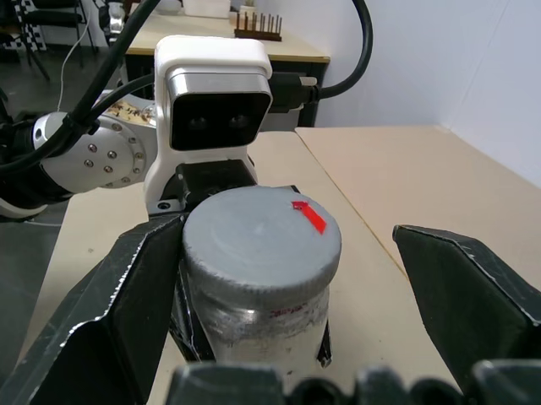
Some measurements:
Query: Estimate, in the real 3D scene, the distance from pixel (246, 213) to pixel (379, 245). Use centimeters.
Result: That's roughly 36.9 centimetres.
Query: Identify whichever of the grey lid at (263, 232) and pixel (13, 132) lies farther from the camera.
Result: Pixel (13, 132) is more distant.
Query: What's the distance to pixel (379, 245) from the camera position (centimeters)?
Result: Estimated at 43.5 centimetres.
